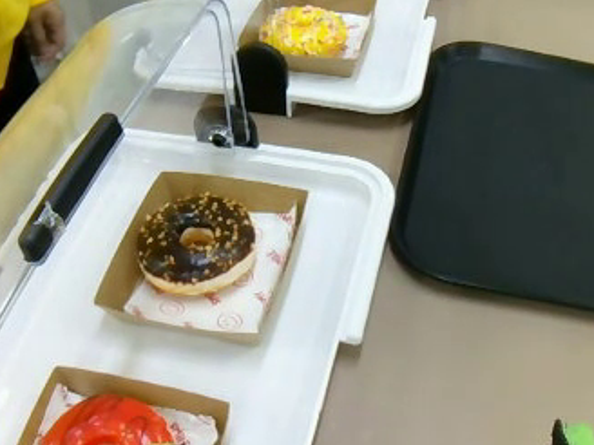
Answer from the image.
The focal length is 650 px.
how far behind the spot at (243, 438), depth-wise, is the spot at (178, 142), in cm? A rough figure will do. Return JSON.
=> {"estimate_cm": 17}
camera to the spot at (236, 109) distance pls
Use cm. A rough figure will do. Return JSON.
=> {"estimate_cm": 54}
How far apart, point to point, are the spot at (178, 142) and the spot at (549, 127), in cm? A rough figure will do. Return JSON.
=> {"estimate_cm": 37}
i need the depth for the spot at (549, 127)
Use cm. A rough figure will do. Return JSON.
=> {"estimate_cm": 63}
At what distance from the camera does the spot at (205, 73) appear, in cm? A rough figure will do. Return JSON.
=> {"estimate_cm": 66}
Depth of the spot at (314, 216) from the viewer, in cm? A rough figure will do. Return JSON.
=> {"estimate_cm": 55}
